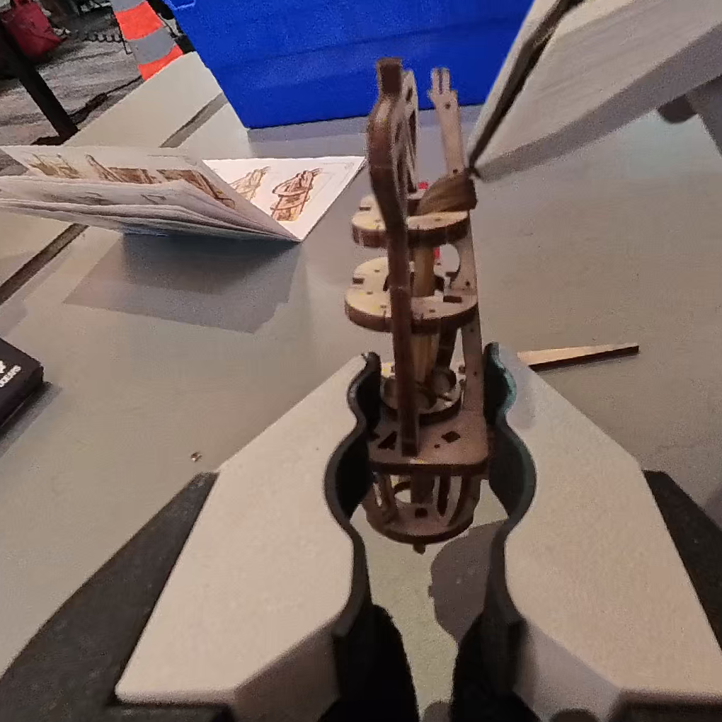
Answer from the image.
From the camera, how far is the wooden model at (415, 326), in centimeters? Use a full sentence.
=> Measured from the camera, the wooden model at (415, 326) is 11.4cm away.
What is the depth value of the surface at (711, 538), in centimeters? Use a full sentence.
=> From the lens, the surface at (711, 538) is about 7.5cm away.
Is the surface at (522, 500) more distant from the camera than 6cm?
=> yep
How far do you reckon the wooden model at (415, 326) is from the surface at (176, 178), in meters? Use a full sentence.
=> From the wooden model at (415, 326) to the surface at (176, 178) it is 0.251m.
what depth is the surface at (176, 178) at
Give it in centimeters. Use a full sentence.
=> The range from the camera to the surface at (176, 178) is 32.6cm.
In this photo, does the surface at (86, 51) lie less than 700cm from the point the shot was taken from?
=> yep
